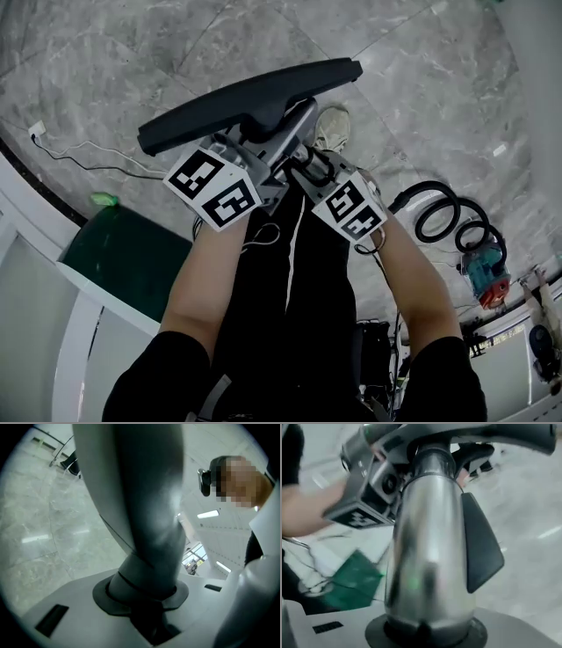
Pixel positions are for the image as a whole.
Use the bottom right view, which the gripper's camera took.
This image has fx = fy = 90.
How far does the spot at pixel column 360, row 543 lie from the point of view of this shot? Around 193.1 centimetres
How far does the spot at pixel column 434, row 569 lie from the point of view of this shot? Around 9.1 centimetres
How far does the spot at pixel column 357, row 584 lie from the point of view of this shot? Around 88.4 centimetres
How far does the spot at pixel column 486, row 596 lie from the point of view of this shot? Around 31.9 centimetres
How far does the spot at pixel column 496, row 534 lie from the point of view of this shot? Around 51.8 centimetres
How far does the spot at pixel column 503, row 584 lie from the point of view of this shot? Around 30.2 centimetres
